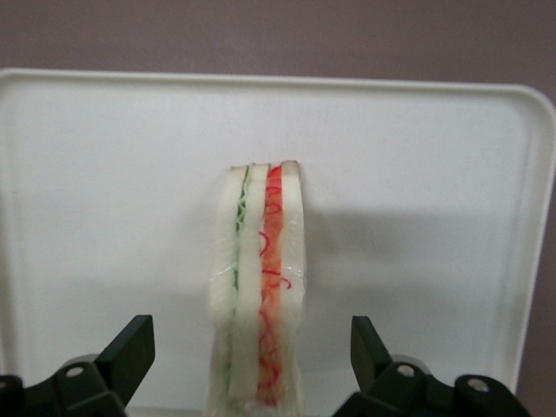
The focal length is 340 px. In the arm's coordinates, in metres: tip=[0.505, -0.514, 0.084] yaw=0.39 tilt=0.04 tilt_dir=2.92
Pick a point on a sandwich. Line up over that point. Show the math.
Sandwich: at (261, 278)
Spot straight below the gripper: (255, 320)
Error right in the image ≈ 0.003 m
Error up in the image ≈ 0.019 m
Image right, in the arm's axes = (cos(yaw), sin(yaw)) = (cos(0.39), sin(0.39)) = (0.925, 0.380)
Image up, in the arm's axes = (-sin(yaw), cos(yaw)) = (-0.380, 0.925)
Move = error right · image right + error up · image up = 0.003 · (0.925, 0.380) + 0.019 · (-0.380, 0.925) = (-0.004, 0.019) m
Goal = tip + move = (0.505, -0.514) + (-0.004, 0.019) = (0.501, -0.495) m
Length of the move = √((-0.004)² + 0.019²) = 0.019 m
Lined up to begin with (within 0.02 m)? 0.019 < 0.02, so yes
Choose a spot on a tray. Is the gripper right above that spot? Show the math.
Tray: at (104, 174)
Spot straight below the gripper: (255, 320)
Error right in the image ≈ -0.111 m
Error up in the image ≈ 0.070 m
Image right, in the arm's axes = (cos(yaw), sin(yaw)) = (cos(0.39), sin(0.39)) = (0.925, 0.380)
Image up, in the arm's axes = (-sin(yaw), cos(yaw)) = (-0.380, 0.925)
Move = error right · image right + error up · image up = -0.111 · (0.925, 0.380) + 0.070 · (-0.380, 0.925) = (-0.129, 0.023) m
Goal = tip + move = (0.505, -0.514) + (-0.129, 0.023) = (0.376, -0.491) m
Length of the move = √((-0.129)² + 0.023²) = 0.131 m
Lined up (within 0.02 m)? 0.131 ≥ 0.02, so no
